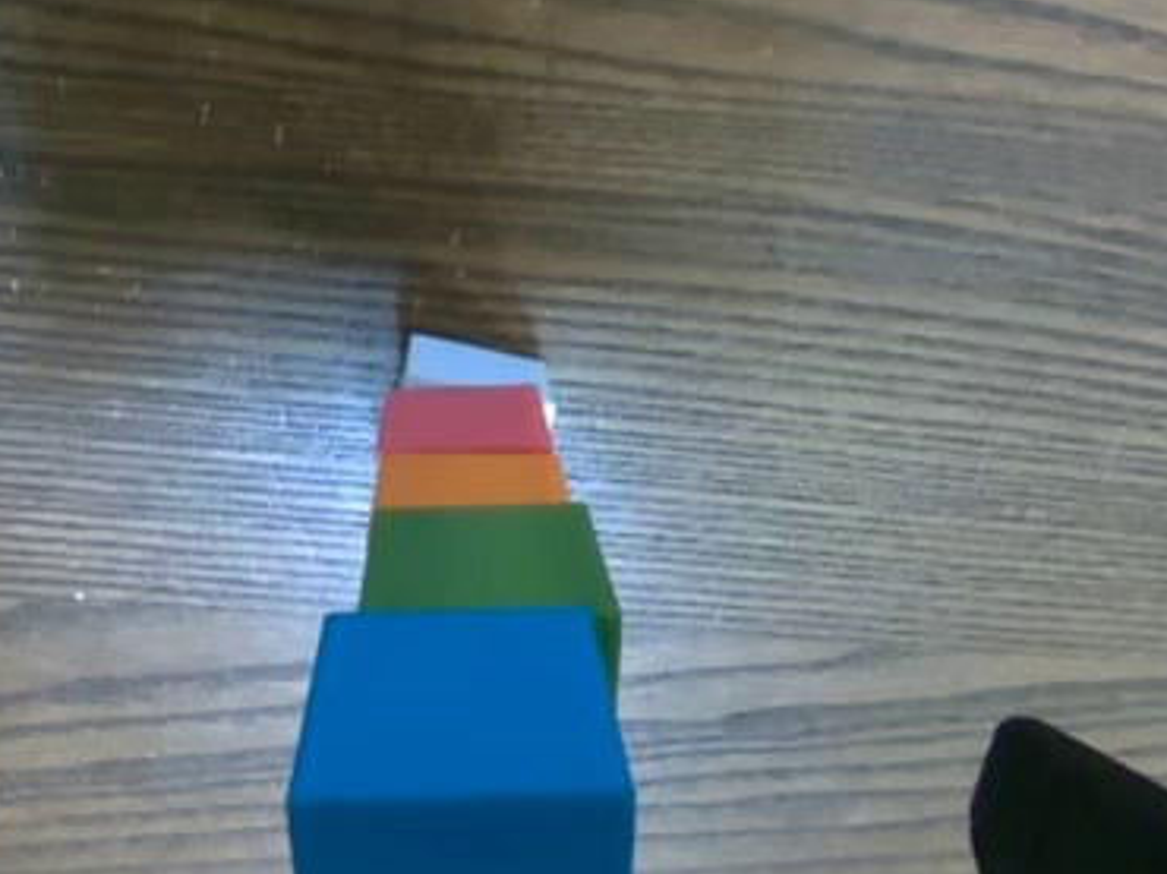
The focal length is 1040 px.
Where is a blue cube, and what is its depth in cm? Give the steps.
Pixel: (458, 790)
Edges: (288, 809), (632, 809)
Span in the image = 632 - 288 = 344 px
Actual span ≈ 2.8 cm
Distance from the camera = focal length * actual span / span in the image = 1040 * 2.8 / 344 = 8.5 cm
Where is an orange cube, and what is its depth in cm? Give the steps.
Pixel: (424, 478)
Edges: (379, 482), (562, 477)
Span in the image = sqrt((562 - 379)^2 + (482 - 477)^2) = 183 px
Actual span ≈ 2.4 cm
Distance from the camera = focal length * actual span / span in the image = 1040 * 2.4 / 183 = 13.6 cm
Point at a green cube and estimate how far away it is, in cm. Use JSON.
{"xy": [452, 556], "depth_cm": 11.6}
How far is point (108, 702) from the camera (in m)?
0.22
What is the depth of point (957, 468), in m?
0.21
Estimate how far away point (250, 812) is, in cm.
23.2
